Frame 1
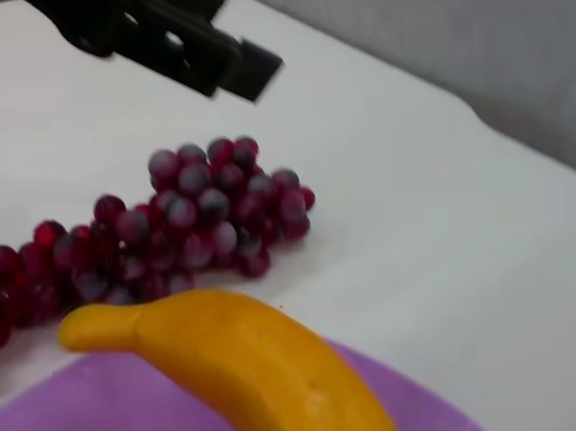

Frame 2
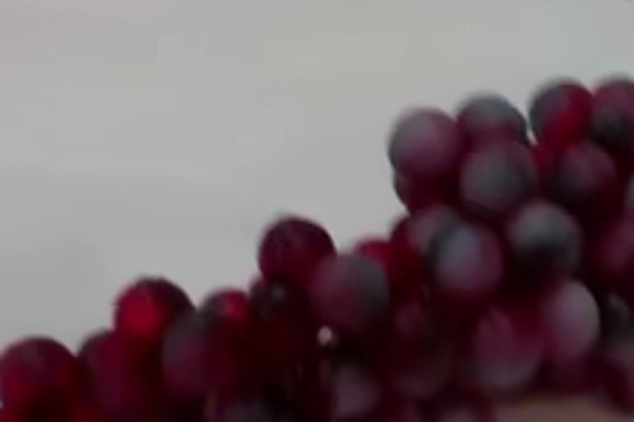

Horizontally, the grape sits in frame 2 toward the right.
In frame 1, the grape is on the left.
